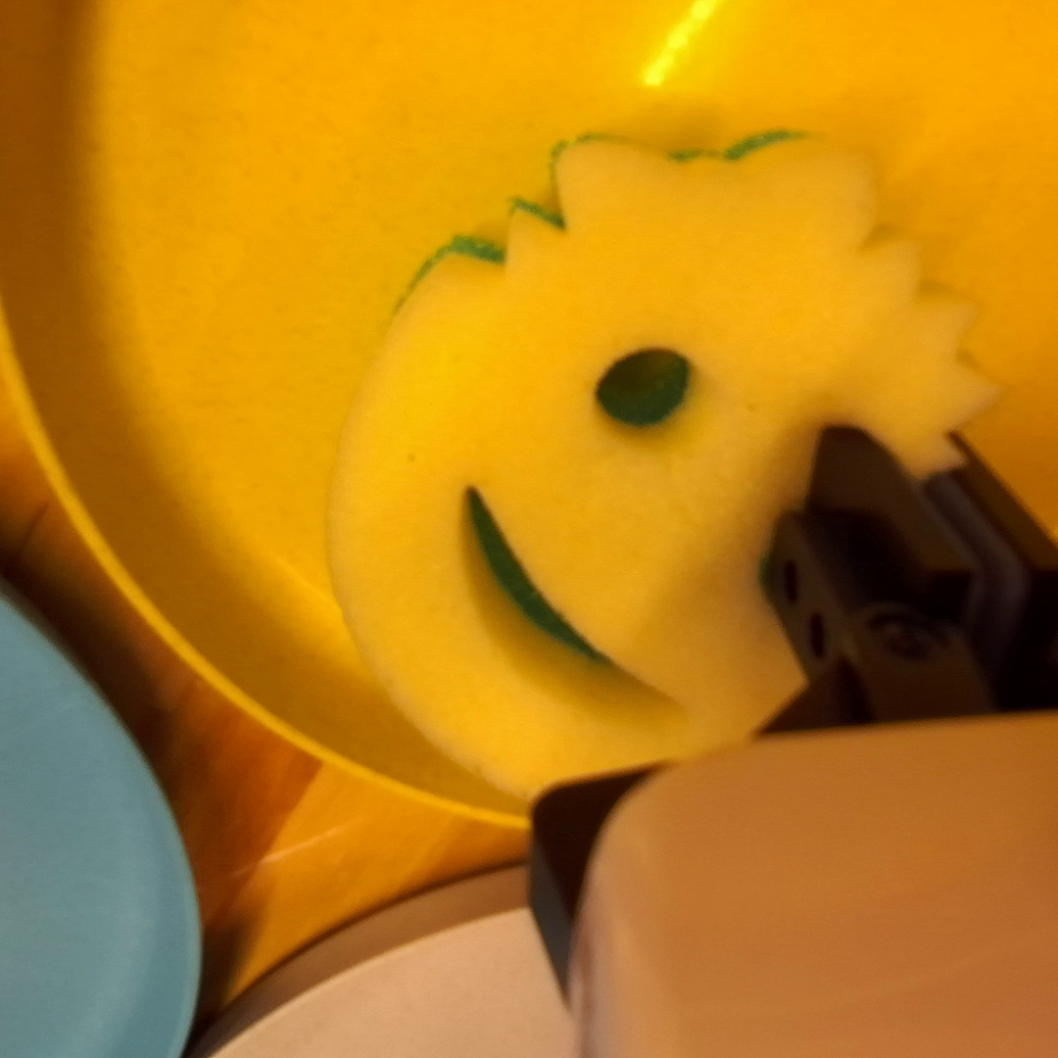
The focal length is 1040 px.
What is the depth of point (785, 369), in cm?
14.4
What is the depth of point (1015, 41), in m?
0.179
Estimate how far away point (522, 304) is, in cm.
14.2
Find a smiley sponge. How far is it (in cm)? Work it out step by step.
Pixel: (576, 498)
Endpoints: (432, 739), (838, 147)
Apparent size = √((838 - 432)² + (739 - 147)²) = 718 px
True size ≈ 10.2 cm
Depth = focal length × true size / apparent size = 1040 × 10.2 / 718 = 14.8 cm
